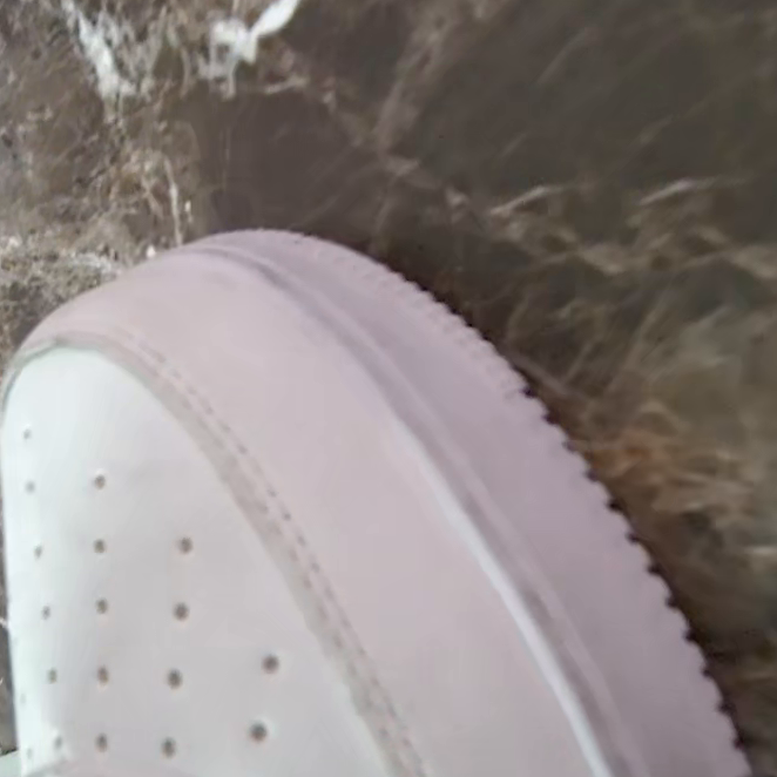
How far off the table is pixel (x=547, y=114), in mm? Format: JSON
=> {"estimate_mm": 0}
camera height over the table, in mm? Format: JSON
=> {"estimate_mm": 110}
